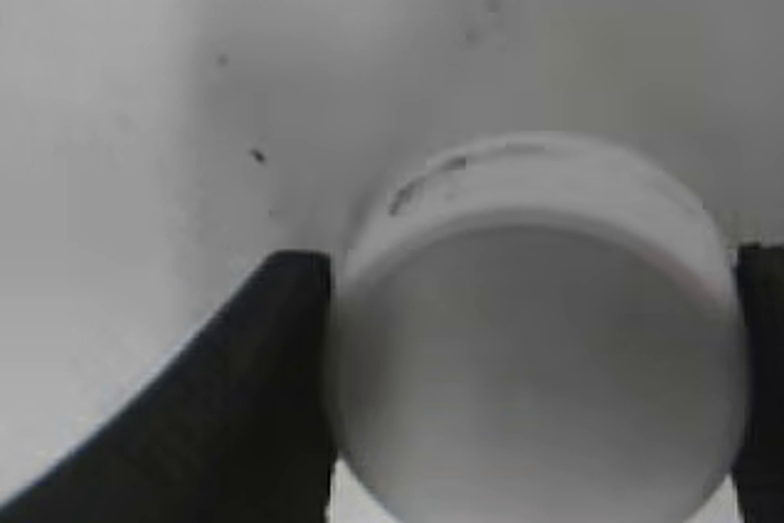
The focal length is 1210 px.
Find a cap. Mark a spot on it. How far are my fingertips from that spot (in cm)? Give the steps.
Where the fingertips would meet: at (539, 339), depth ≈ 12.1 cm
Cap: at (541, 351), depth ≈ 10.4 cm
Ahead = object depth - fingertip depth = 10.4 - 12.1 = -1.7 cm
Right of the fingertips ≈ 0.0 cm
Down from the fingertips ≈ -0.3 cm
Distance = √(ahead² + right² + down²) = √((-1.7)² + 0.0² + (-0.3)²) = 1.7 cm
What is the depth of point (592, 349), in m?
0.104
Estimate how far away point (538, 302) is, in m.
0.103
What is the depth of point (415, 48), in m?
0.120
